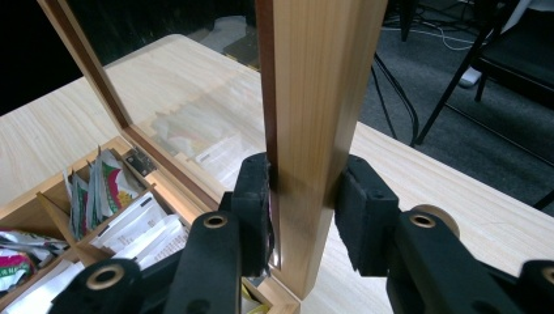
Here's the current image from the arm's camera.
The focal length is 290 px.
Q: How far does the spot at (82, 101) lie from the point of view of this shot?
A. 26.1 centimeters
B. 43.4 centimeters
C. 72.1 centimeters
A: B.
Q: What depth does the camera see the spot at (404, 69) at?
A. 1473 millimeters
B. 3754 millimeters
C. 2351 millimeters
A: A.
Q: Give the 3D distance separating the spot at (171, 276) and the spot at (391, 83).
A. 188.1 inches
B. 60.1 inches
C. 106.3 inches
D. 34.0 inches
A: B.
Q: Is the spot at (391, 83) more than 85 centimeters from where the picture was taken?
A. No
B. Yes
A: B.
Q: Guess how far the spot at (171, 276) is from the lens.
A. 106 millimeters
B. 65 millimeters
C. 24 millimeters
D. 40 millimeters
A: B.
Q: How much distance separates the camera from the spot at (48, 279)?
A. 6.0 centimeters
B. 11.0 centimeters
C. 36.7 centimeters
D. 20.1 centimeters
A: D.
